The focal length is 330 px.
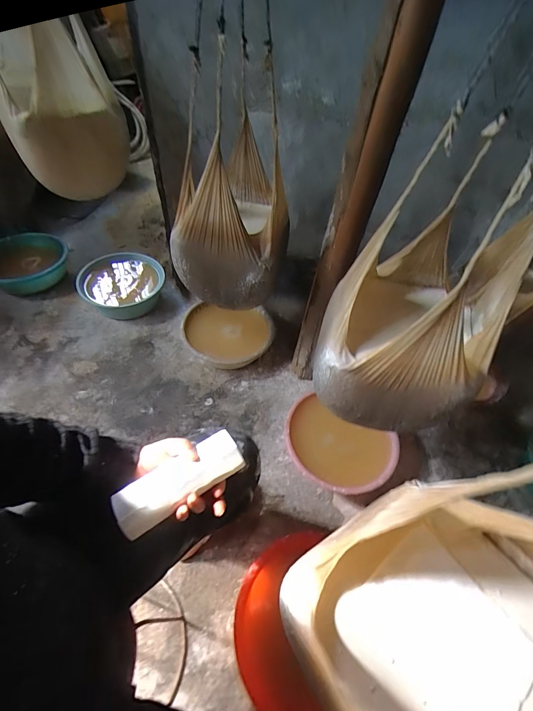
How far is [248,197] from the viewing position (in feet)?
2.931

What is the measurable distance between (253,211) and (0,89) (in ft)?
2.221

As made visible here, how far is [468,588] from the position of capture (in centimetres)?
42.6

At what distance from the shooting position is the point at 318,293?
111.2 centimetres

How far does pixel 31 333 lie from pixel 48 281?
306 millimetres

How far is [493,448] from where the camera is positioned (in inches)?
46.63

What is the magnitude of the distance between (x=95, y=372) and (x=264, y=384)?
66.3 cm

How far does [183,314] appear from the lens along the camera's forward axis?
4.756ft

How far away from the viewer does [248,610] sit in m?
0.797

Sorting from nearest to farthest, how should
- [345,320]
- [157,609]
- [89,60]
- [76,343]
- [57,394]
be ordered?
[345,320]
[89,60]
[157,609]
[57,394]
[76,343]

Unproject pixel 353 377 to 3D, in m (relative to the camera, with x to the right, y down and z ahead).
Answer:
(0.166, 0.041, 0.639)

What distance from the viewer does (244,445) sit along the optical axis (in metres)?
0.598

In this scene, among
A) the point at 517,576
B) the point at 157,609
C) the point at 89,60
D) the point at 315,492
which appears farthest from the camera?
the point at 315,492

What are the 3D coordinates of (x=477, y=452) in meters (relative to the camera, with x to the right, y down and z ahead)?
(0.750, 0.344, 1.188)

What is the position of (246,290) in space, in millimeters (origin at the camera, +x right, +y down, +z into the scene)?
(-57, -184, 949)

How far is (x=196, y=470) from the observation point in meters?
0.462

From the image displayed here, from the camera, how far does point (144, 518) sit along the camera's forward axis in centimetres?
44.0

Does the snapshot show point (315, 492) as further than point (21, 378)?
No

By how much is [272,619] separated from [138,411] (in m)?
0.788

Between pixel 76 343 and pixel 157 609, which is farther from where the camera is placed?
pixel 76 343

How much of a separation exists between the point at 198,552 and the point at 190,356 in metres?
0.689

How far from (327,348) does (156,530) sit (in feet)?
1.442
